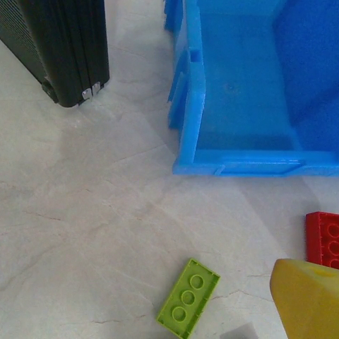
Question: How far off is the lime green brick located at 189,299 from the hand's fingertips?
Answer: Roughly 18.7 cm

Question: Project the fingertip-to-red brick located at 329,241 vector onto the approach axis: how long is it?
Answer: Roughly 13.2 cm

